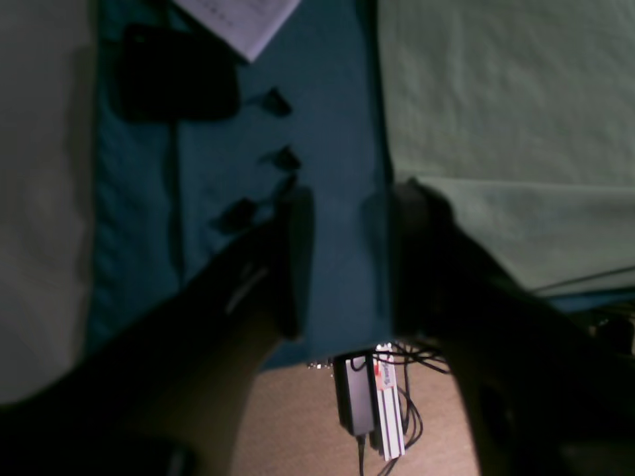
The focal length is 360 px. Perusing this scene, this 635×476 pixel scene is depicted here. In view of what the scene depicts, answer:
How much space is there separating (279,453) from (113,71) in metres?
0.94

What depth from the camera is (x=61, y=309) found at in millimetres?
186

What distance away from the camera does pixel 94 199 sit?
19.2 cm

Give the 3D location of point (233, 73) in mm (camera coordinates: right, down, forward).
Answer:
(-46, -93, 210)

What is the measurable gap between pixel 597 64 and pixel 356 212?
0.874 ft

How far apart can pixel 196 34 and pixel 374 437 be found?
3.182 ft

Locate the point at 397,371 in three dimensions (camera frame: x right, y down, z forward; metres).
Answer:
(0.228, 0.377, 0.984)

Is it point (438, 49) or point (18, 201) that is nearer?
point (18, 201)

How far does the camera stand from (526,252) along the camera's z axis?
0.25 metres

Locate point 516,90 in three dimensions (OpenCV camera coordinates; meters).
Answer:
(0.154, -0.114, 0.260)

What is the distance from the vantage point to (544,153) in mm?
261

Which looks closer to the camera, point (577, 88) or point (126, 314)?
point (126, 314)

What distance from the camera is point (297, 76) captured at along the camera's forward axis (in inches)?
8.75

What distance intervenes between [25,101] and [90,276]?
3.55 inches

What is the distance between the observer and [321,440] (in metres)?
0.92

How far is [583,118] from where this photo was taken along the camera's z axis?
0.900 ft

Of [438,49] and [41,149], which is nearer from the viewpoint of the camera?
[41,149]

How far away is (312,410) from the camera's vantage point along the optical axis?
0.93 metres

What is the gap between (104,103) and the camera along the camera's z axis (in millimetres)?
197

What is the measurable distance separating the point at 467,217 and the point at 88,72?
0.23 metres

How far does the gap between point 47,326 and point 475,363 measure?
0.640ft
